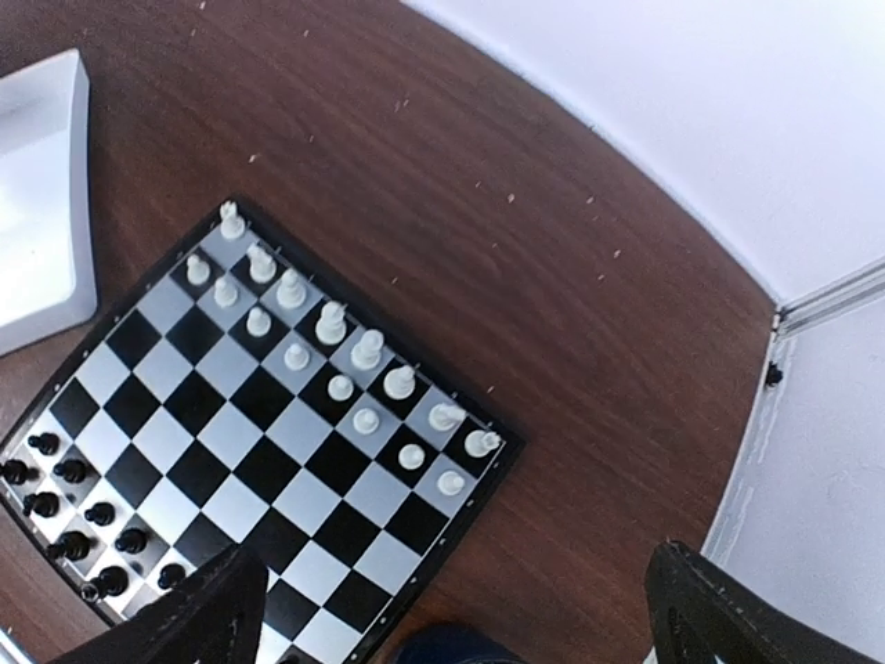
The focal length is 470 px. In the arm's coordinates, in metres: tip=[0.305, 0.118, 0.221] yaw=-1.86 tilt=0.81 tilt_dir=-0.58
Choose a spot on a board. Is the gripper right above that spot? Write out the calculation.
Board: at (263, 429)
Where the gripper would land: (366, 525)
Gap right in the image ≈ -0.066 m
Gap up in the image ≈ 0.057 m
Image right, in the arm's axes = (cos(yaw), sin(yaw)) = (cos(-1.86), sin(-1.86)) = (-0.285, -0.958)
Image up, in the arm's axes = (-sin(yaw), cos(yaw)) = (0.958, -0.285)
Move = gap right * image right + gap up * image up = -0.066 * (-0.285, -0.958) + 0.057 * (0.958, -0.285) = (0.073, 0.047) m
Target = tip + move = (0.305, 0.118) + (0.073, 0.047) = (0.378, 0.165) m
Length of the move = sqrt(0.073^2 + 0.047^2) = 0.087 m
Lined up (within 0.02 m)? 0.087 >= 0.02, so no
